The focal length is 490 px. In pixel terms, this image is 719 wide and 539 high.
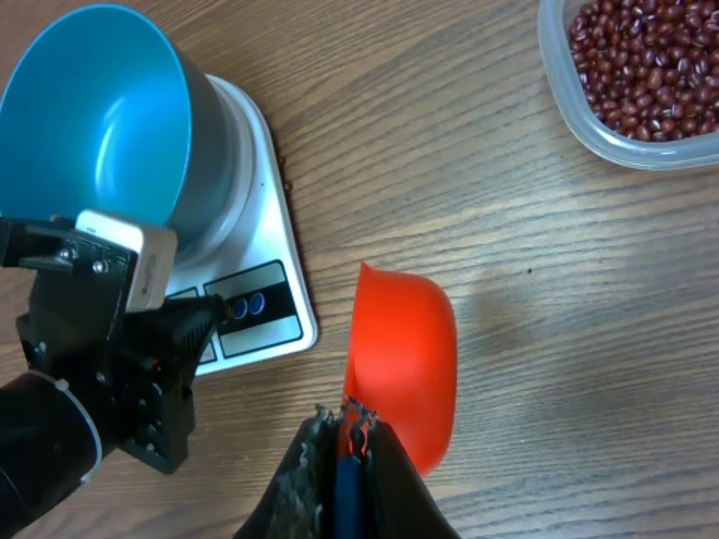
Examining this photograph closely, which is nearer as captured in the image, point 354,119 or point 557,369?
point 557,369

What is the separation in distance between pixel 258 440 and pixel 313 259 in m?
0.137

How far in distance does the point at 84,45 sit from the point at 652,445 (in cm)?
41.0

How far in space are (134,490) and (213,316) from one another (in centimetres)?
19.2

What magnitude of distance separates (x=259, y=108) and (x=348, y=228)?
0.386 feet

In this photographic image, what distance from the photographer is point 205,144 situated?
26.9 centimetres

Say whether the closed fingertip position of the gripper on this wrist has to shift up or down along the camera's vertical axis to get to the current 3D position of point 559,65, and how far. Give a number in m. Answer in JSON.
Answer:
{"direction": "up", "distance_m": 0.125}

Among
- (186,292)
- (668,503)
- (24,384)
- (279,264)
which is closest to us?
(24,384)

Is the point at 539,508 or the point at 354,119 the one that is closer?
the point at 539,508

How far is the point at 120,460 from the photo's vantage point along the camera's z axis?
40.1 cm

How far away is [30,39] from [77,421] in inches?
16.84

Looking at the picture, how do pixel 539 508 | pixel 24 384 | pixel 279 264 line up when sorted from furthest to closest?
1. pixel 279 264
2. pixel 539 508
3. pixel 24 384

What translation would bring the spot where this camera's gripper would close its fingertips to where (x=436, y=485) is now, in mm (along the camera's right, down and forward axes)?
(48, 100, 206)

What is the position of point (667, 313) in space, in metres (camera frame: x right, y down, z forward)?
(0.165, 0.024, 0.258)

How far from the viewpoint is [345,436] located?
3.21 inches

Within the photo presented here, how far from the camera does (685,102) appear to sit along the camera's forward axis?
0.729 ft

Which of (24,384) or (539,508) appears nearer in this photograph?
(24,384)

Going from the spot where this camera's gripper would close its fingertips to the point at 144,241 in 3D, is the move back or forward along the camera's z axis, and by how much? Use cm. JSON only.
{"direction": "forward", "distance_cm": 11.9}

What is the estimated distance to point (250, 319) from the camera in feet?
1.104

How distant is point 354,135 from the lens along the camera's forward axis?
0.331 meters

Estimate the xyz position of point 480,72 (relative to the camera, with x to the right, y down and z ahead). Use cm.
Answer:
(7.5, -12.2, 30.0)

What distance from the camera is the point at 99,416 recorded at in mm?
226

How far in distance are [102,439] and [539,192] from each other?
26.5 cm

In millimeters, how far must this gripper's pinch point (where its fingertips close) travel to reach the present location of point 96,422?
181

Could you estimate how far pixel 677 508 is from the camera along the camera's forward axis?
0.828 feet

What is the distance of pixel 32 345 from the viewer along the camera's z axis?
0.239 metres

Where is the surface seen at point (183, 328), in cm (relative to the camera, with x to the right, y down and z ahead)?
(-9.7, 3.3, 27.0)
